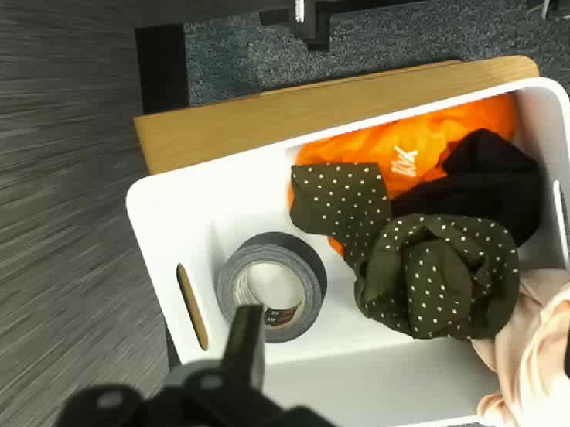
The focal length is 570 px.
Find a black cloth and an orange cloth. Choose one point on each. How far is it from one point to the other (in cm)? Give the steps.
Black cloth: pixel (486, 189), depth ≈ 53.7 cm
Orange cloth: pixel (410, 139), depth ≈ 55.0 cm
Difference in the image plane ≈ 8.6 cm
Depth difference = 55.0 − 53.7 = 1.3 cm
Total distance = √(difference in the image plane² + depth difference²) = √(8.6² + 1.3²) = 8.7 cm
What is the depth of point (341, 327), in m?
0.68
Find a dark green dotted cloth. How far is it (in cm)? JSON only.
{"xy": [441, 274], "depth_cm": 55.0}
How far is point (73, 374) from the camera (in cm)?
85.6
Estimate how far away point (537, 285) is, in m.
0.51
